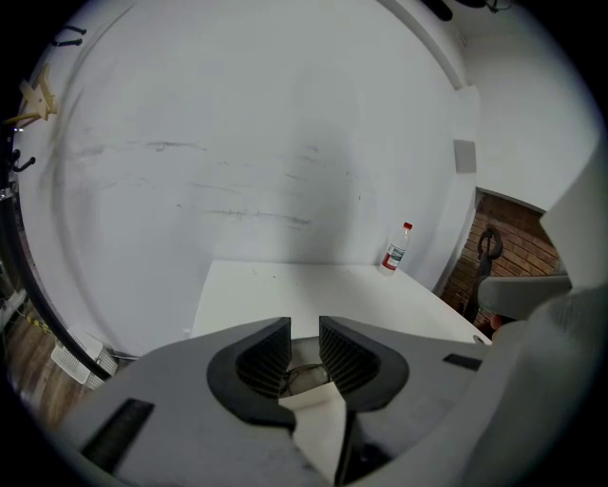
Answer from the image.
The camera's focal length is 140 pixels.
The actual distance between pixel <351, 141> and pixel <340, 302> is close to 18.9 in.
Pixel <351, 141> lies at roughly 15.2 in from the camera.
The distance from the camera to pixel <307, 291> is 14.2 in.
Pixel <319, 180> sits 15.8 in from the camera.
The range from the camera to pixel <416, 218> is 25.8 in.
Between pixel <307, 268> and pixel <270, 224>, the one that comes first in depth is pixel <270, 224>.
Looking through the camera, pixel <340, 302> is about 13.6 in away.
